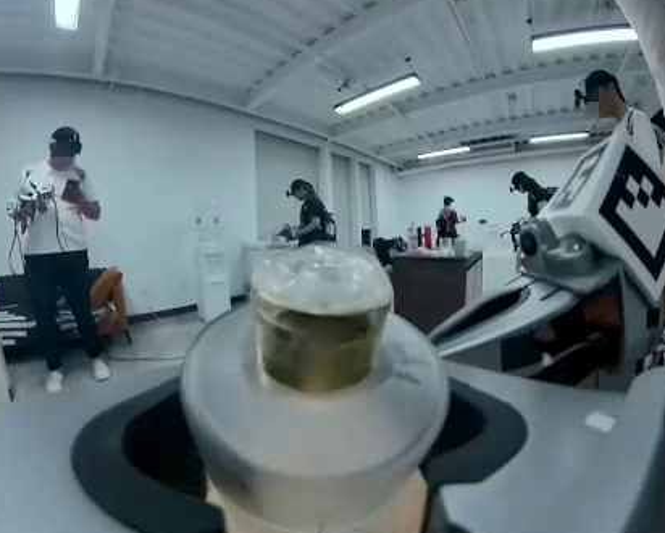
> Find the distance between the spot at pixel 134,110 and the camera. Give it in m.
~1.93 m
> Compute the norm of the vector from the spot at pixel 515,86 to the spot at pixel 202,63. Give it in m.
~4.02 m
> how far is the spot at pixel 221,172 from the spot at pixel 443,131 in real life
Give it in m.
~4.56 m
